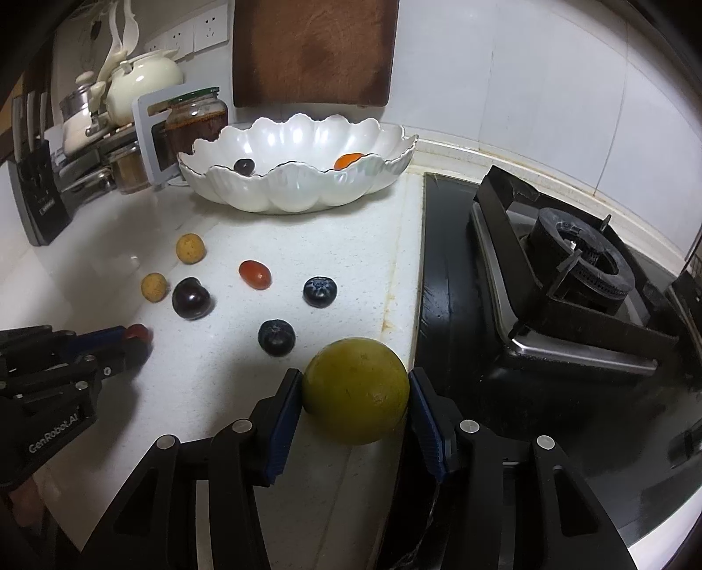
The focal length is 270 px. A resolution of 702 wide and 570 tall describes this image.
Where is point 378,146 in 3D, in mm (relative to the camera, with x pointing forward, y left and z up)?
(336, -34, 219)

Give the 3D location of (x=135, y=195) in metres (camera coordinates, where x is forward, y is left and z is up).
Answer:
(0.331, 0.386, 0.187)

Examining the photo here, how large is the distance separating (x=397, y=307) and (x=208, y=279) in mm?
147

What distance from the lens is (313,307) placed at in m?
0.177

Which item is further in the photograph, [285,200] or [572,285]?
[285,200]

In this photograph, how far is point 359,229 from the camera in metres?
0.244

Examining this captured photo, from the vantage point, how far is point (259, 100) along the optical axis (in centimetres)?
33.8

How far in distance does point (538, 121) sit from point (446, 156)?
0.178 metres

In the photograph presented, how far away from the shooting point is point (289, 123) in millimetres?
358

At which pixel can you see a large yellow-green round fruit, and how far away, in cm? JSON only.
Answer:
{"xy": [356, 390], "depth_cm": 9.6}

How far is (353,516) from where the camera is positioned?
0.305 ft

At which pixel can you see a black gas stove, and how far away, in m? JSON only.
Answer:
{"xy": [570, 280], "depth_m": 0.159}

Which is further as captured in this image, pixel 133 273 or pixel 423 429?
pixel 133 273

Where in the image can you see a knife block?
(37, 197)

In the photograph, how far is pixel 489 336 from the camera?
0.528ft

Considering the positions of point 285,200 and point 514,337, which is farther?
point 285,200

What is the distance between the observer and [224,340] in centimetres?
15.4

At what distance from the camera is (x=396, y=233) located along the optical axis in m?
0.243

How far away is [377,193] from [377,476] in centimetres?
28.5

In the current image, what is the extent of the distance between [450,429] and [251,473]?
0.201ft

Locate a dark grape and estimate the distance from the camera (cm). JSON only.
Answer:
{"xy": [244, 166], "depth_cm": 30.1}
